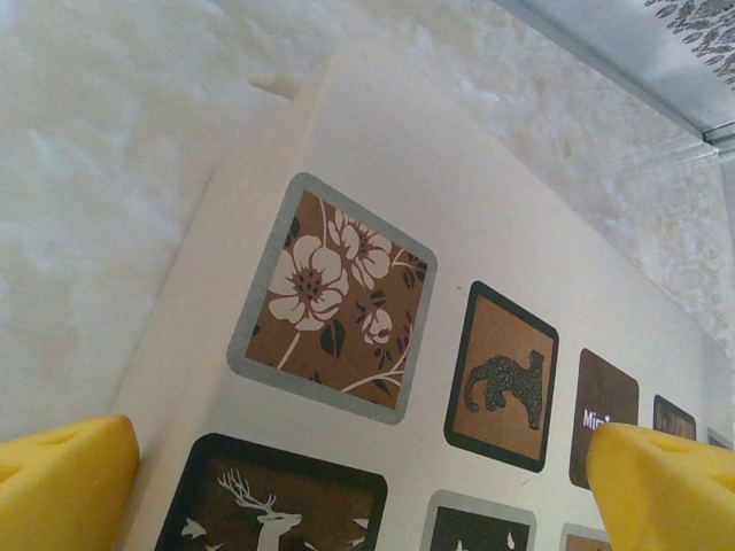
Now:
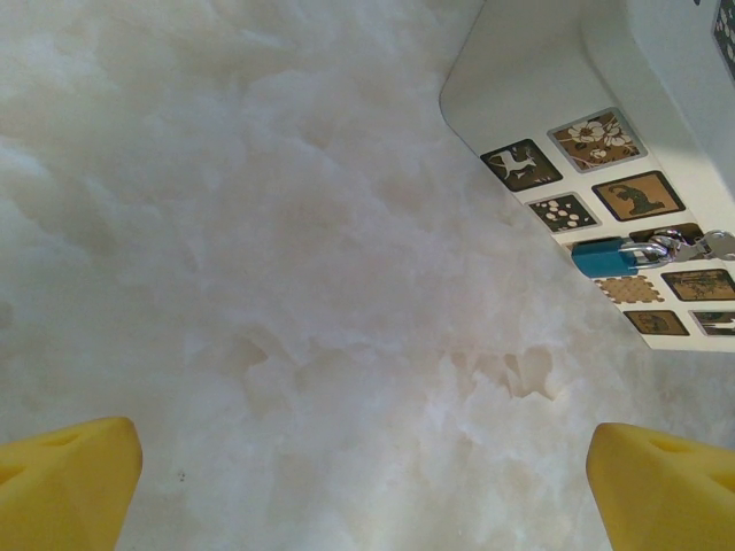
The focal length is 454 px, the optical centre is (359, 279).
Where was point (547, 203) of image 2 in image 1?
out of view
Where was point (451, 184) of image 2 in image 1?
out of view
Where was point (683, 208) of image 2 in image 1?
out of view
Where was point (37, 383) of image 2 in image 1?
out of view
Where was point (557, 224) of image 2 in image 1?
out of view
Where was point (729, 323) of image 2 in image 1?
out of view
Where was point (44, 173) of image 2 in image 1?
out of view
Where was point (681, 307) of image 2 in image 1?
out of view
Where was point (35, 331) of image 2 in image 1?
out of view
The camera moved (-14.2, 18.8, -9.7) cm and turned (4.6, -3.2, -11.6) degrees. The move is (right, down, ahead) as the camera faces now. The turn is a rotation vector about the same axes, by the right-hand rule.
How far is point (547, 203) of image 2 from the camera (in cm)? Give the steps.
Same point in image 1: out of view, so can't triangulate
Depth ≈ 22.5 cm
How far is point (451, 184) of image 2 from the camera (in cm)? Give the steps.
Same point in image 1: out of view, so can't triangulate
Depth ≈ 20.6 cm
